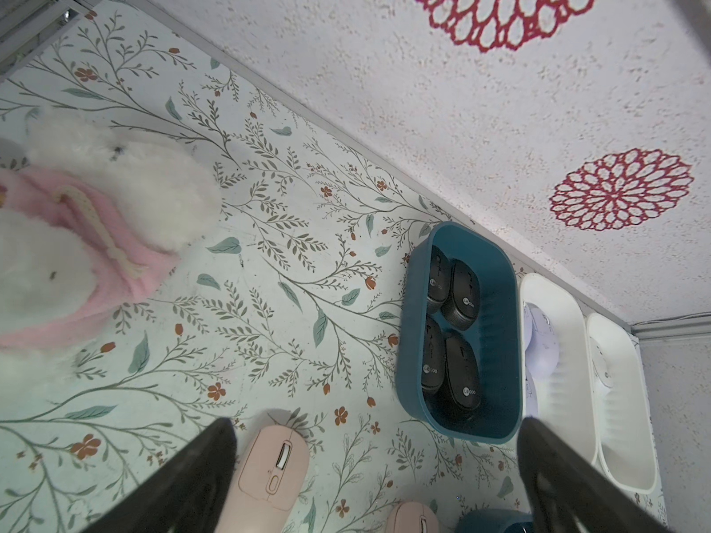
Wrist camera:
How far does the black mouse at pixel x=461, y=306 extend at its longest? around 0.090 m
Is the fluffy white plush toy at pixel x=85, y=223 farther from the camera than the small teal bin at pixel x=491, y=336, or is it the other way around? the small teal bin
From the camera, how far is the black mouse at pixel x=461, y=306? around 0.421 m
